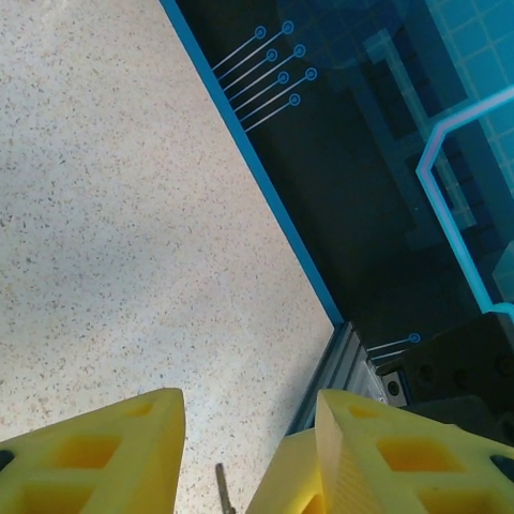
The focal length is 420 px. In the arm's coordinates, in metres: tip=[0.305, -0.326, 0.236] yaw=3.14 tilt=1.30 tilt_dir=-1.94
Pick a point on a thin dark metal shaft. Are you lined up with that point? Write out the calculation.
Thin dark metal shaft: at (220, 487)
Going straight down, the gripper lands: left of the picture
Offset right in the picture ≈ 0.234 m
Offset up in the picture ≈ 0.029 m
Picture right, in the arm's axes = (cos(yaw), sin(yaw)) = (cos(3.14), sin(3.14)) = (-1.000, 0.002)
Picture up, in the arm's axes = (-sin(yaw), cos(yaw)) = (-0.002, -1.000)
Move = offset right × picture right + offset up × picture up = 0.234 × (-1.000, 0.002) + 0.029 × (-0.002, -1.000) = (-0.234, -0.029) m
Goal = tip + move = (0.305, -0.326) + (-0.234, -0.029) = (0.071, -0.355) m
Distance to move = √((-0.234)² + (-0.029)²) = 0.236 m
Lined up (within 0.02 m)? 0.236 ≥ 0.02, so no
